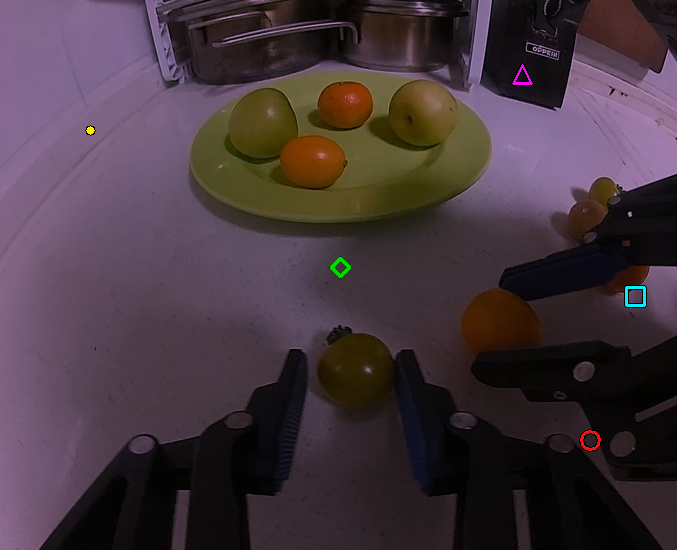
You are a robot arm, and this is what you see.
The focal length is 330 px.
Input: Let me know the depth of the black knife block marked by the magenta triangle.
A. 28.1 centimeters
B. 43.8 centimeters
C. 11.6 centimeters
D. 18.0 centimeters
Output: A.
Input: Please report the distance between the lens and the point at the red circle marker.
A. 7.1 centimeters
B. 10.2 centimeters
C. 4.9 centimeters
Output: B.
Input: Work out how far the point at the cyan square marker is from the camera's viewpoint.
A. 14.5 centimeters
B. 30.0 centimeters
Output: A.
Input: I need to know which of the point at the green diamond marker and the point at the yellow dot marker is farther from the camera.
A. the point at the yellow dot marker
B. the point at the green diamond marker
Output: A.
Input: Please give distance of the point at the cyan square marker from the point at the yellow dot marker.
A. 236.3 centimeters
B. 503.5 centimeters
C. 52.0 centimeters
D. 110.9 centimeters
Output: C.
